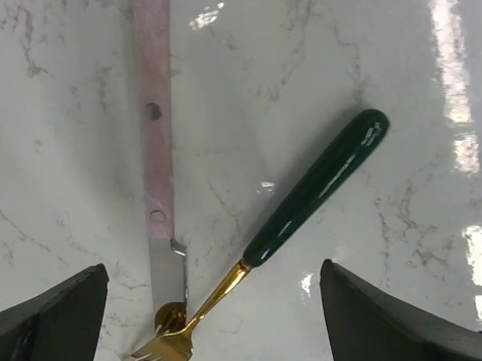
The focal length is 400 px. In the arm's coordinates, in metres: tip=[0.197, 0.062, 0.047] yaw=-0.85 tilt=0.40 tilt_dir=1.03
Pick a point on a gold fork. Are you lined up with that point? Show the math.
Gold fork: pixel (166, 352)
Where the gripper would land: (223, 223)
Offset right in the image ~ -0.028 m
Offset up in the image ~ -0.071 m
Image right, in the arm's axes = (cos(yaw), sin(yaw)) = (cos(-0.85), sin(-0.85)) = (0.660, -0.751)
Image up, in the arm's axes = (-sin(yaw), cos(yaw)) = (0.751, 0.660)
Move = offset right * image right + offset up * image up = -0.028 * (0.660, -0.751) + (-0.071) * (0.751, 0.660) = (-0.072, -0.026) m
Target = tip + move = (0.197, 0.062) + (-0.072, -0.026) = (0.125, 0.036) m
Length of the move = sqrt((-0.072)**2 + (-0.026)**2) = 0.077 m
Lined up (within 0.02 m)? 0.077 >= 0.02, so no
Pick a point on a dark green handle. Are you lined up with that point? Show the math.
Dark green handle: pixel (363, 134)
Where the gripper would land: (223, 223)
Offset right in the image ~ 0.053 m
Offset up in the image ~ 0.047 m
Image right, in the arm's axes = (cos(yaw), sin(yaw)) = (cos(-0.85), sin(-0.85)) = (0.660, -0.751)
Image up, in the arm's axes = (-sin(yaw), cos(yaw)) = (0.751, 0.660)
Move = offset right * image right + offset up * image up = 0.053 * (0.660, -0.751) + 0.047 * (0.751, 0.660) = (0.070, -0.009) m
Target = tip + move = (0.197, 0.062) + (0.070, -0.009) = (0.267, 0.053) m
Length of the move = sqrt(0.070**2 + (-0.009)**2) = 0.071 m
Lined up (within 0.02 m)? 0.071 >= 0.02, so no
